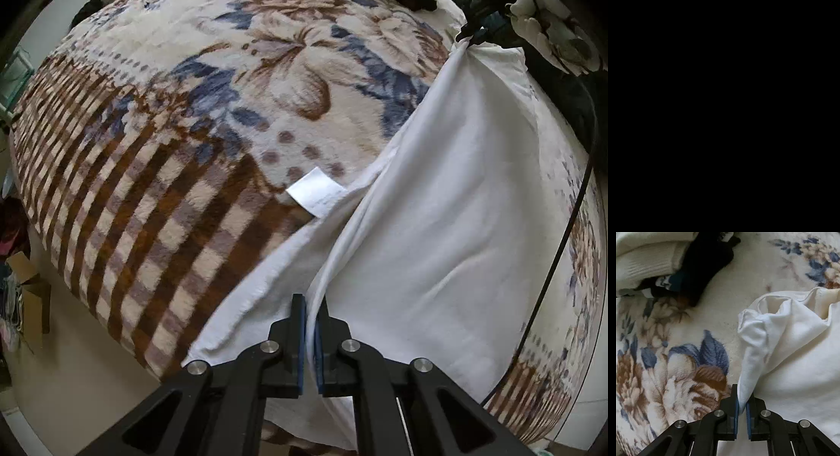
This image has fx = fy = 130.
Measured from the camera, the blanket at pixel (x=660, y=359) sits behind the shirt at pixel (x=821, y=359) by 8.9 cm.
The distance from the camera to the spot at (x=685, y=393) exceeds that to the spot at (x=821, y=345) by 7.2 cm.
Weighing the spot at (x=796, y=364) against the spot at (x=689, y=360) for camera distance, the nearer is the spot at (x=796, y=364).
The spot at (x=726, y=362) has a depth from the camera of 16.4 cm.
